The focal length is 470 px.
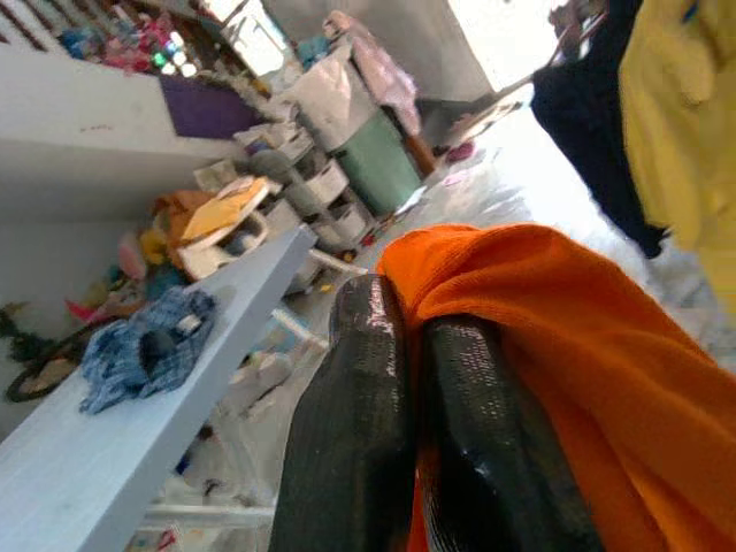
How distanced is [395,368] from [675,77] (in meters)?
0.864

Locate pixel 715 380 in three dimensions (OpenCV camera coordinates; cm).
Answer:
(6.1, 1.8, 8.4)

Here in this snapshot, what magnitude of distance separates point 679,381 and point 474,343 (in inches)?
1.69

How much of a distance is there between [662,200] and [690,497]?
869 millimetres

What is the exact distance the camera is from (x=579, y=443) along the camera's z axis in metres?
0.080

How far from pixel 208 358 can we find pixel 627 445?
2.166 feet

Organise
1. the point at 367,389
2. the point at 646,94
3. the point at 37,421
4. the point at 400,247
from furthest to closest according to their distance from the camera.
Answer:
the point at 37,421, the point at 646,94, the point at 400,247, the point at 367,389

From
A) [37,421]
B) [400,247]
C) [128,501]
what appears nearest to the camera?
[400,247]

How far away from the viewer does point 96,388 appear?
28.73 inches

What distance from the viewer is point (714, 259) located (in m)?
0.884

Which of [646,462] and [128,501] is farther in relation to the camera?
[128,501]

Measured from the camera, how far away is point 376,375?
2.46 inches

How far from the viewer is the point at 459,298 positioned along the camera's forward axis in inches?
3.04

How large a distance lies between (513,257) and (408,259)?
0.74 inches

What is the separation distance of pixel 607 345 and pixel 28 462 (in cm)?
102.0

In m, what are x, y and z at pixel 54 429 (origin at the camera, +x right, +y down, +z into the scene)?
(-0.598, 0.288, 0.881)

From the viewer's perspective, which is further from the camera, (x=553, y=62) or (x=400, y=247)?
(x=553, y=62)

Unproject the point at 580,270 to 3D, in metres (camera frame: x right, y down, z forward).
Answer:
(0.037, -0.001, 0.085)

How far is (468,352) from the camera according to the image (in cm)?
6.6

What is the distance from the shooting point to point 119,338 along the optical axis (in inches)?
26.29

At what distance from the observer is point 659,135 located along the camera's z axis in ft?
2.452

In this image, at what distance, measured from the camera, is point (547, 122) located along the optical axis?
836mm

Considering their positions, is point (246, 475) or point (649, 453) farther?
point (246, 475)
